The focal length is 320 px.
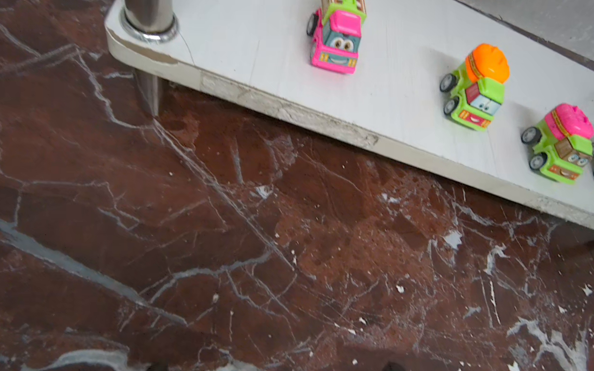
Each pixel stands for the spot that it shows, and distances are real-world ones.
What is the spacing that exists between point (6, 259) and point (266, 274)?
0.144 metres

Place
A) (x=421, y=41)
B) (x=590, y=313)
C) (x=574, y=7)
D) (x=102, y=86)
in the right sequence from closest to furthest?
(x=102, y=86)
(x=421, y=41)
(x=590, y=313)
(x=574, y=7)

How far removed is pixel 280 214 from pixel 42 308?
0.148 m

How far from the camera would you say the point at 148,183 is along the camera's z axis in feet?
0.685

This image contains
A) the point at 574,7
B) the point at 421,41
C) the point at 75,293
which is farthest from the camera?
the point at 574,7

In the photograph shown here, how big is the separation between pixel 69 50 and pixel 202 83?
0.405 feet

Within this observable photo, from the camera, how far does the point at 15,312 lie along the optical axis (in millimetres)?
154

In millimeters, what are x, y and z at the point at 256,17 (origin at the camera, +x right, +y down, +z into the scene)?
(-28, -103, 217)

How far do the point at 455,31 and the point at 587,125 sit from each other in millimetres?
129

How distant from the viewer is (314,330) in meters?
0.208

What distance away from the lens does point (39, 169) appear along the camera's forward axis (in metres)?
0.188

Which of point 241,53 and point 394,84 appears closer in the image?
point 241,53

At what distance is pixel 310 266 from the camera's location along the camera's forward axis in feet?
0.744

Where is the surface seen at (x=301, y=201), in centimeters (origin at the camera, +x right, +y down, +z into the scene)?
(0.3, 1.2, 24.7)

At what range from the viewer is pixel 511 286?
0.289 meters

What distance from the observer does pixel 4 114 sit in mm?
194

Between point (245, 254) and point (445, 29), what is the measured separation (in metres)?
0.261

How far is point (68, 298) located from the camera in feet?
0.542

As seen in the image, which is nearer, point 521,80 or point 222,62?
point 222,62

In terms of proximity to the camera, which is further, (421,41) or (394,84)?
(421,41)

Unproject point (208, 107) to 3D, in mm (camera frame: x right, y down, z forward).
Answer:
(-70, -57, 253)

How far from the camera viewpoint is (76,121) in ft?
0.685

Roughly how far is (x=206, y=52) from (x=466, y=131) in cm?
19.2
